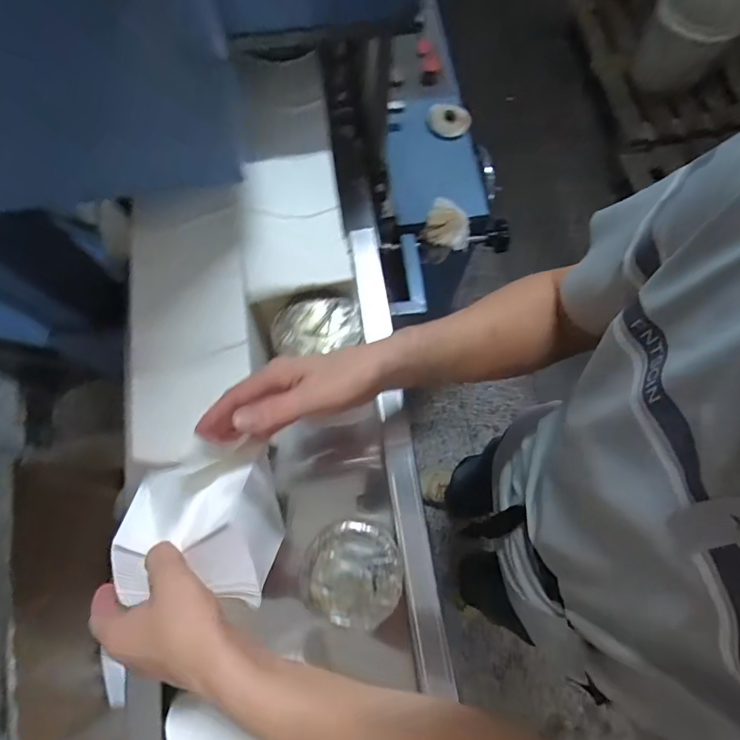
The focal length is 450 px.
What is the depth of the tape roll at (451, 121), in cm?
89.1
